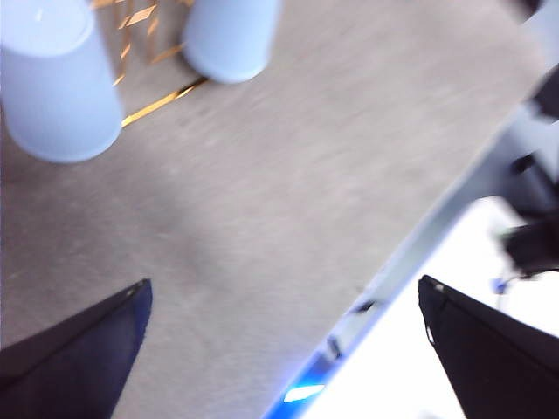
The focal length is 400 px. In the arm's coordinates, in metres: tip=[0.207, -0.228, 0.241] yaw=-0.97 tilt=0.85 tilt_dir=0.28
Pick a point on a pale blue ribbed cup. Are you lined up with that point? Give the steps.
Pale blue ribbed cup: at (63, 109)
Going straight down, the gripper lands at: (191, 354)
Error right in the image ≈ -0.111 m
Error up in the image ≈ 0.140 m
Image right, in the arm's axes = (cos(yaw), sin(yaw)) = (cos(-0.97), sin(-0.97)) = (0.565, -0.825)
Image up, in the arm's axes = (-sin(yaw), cos(yaw)) = (0.825, 0.565)
Move = error right × image right + error up × image up = -0.111 × (0.565, -0.825) + 0.140 × (0.825, 0.565) = (0.053, 0.171) m
New position = tip + move = (0.207, -0.228) + (0.053, 0.171) = (0.260, -0.057) m
Length of the move = √(0.053² + 0.171²) = 0.179 m
Lined up (within 0.02 m)? 0.179 ≥ 0.02, so no
